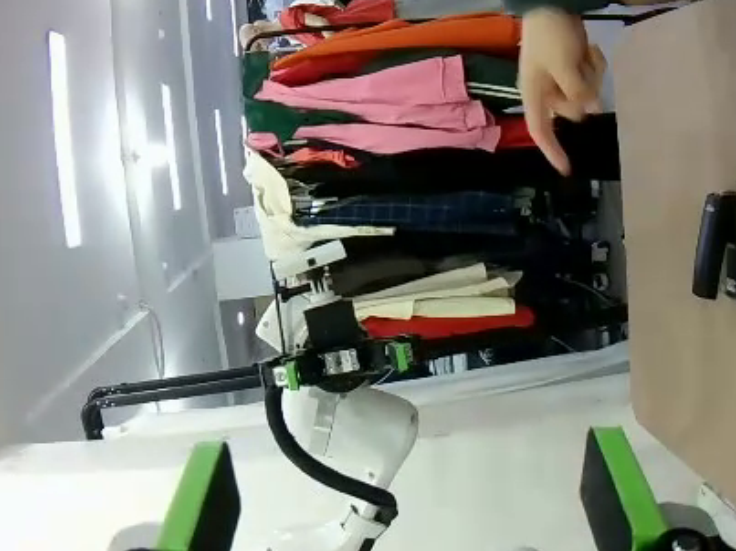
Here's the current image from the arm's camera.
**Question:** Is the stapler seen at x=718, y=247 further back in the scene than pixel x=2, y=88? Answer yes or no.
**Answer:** no

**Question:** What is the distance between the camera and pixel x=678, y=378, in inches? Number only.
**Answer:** 32.2

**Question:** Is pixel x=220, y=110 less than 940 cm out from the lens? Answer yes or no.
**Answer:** yes

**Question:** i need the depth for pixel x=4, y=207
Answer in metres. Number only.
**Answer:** 2.401

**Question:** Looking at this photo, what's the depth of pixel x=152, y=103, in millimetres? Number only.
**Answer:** 4703

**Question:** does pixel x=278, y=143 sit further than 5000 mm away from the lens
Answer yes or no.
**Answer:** no

